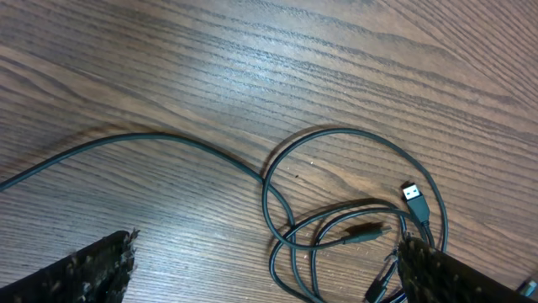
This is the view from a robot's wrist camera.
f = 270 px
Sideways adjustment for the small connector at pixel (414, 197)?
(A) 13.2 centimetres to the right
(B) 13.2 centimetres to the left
(A) 13.2 centimetres to the right

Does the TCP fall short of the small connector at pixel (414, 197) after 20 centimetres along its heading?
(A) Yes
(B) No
(B) No

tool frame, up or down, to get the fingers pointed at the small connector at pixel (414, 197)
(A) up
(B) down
(B) down

